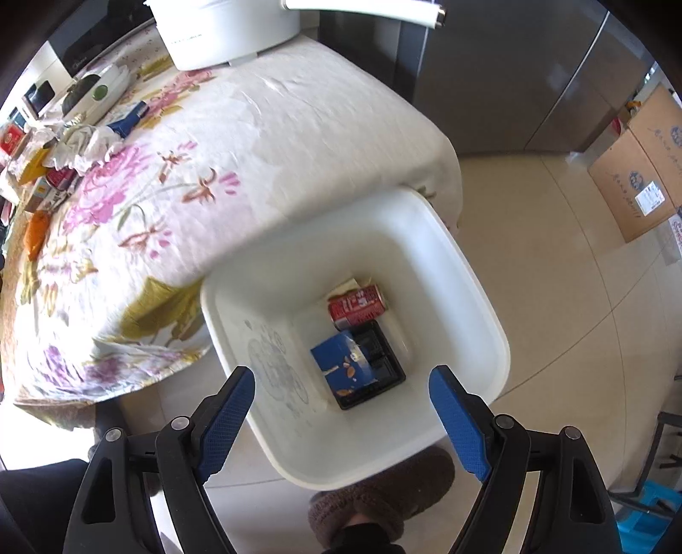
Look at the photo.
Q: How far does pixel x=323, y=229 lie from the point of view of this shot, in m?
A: 0.243
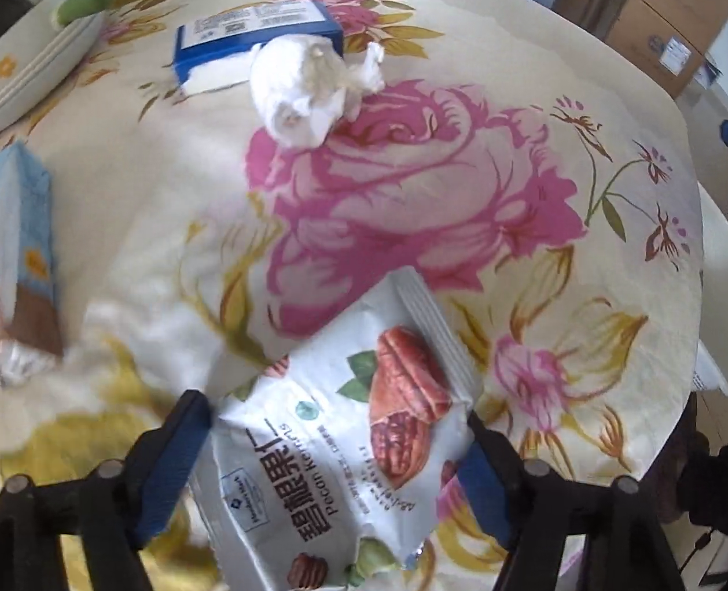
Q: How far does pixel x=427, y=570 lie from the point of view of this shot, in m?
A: 0.099
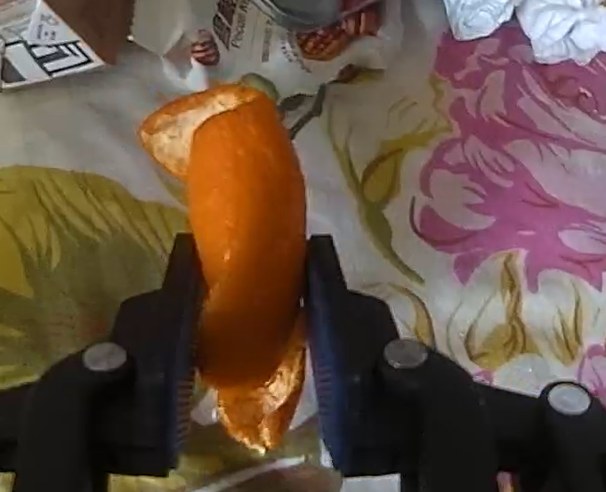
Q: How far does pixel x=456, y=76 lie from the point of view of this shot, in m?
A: 0.190
